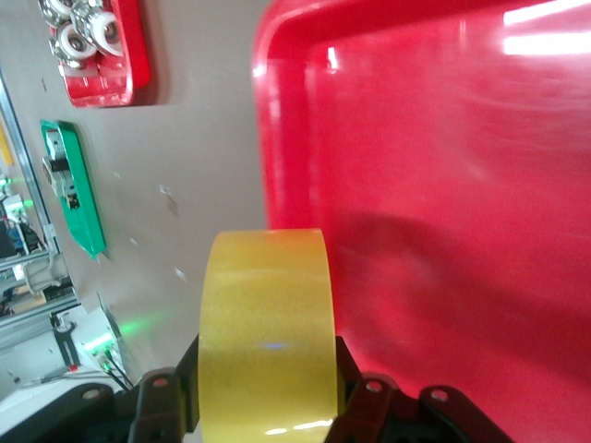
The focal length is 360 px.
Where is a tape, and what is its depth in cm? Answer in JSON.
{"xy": [268, 359], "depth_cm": 12.3}
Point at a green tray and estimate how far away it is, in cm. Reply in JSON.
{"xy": [93, 246], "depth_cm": 86.4}
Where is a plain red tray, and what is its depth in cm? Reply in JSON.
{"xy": [426, 124], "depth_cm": 18.5}
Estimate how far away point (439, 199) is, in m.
0.192
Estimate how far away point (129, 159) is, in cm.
56.0
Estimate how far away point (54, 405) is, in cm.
10.2
